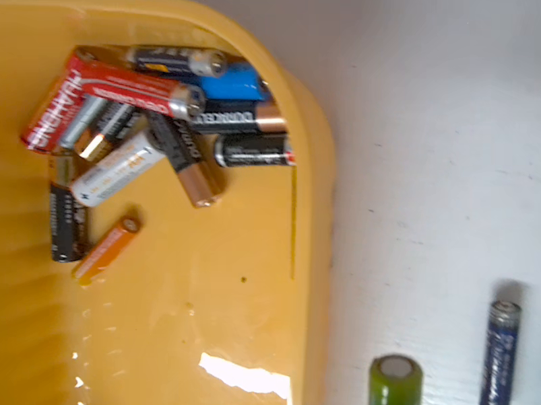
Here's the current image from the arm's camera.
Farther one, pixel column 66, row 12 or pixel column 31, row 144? pixel column 31, row 144
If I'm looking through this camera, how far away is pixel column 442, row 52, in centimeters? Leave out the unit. 17.5
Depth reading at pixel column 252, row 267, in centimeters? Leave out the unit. 22.1
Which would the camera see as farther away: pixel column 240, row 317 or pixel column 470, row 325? pixel column 240, row 317
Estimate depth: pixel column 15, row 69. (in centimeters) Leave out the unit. 22.5
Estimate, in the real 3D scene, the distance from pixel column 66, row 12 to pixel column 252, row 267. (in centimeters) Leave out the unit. 11.5
